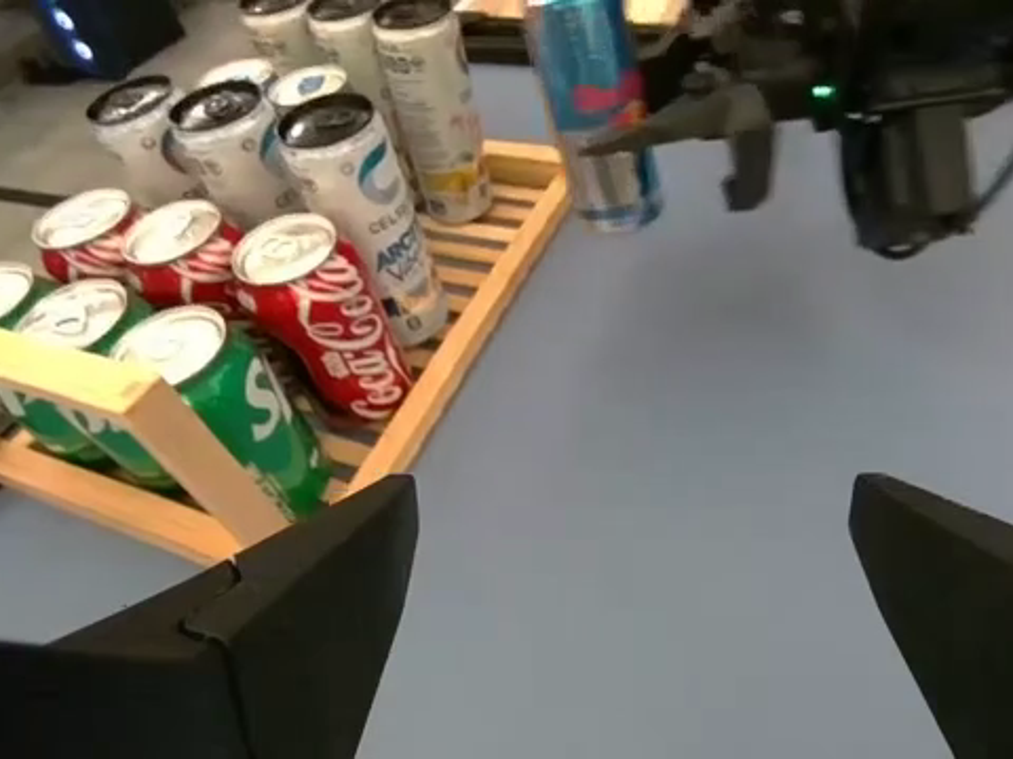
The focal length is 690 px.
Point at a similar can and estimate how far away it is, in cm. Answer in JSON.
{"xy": [334, 133], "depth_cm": 34.3}
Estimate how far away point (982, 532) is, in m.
0.081
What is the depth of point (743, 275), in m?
0.474
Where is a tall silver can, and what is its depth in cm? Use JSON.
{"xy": [220, 114], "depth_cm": 36.6}
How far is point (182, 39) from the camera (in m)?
3.407
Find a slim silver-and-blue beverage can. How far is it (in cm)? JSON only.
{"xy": [581, 51], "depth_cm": 32.1}
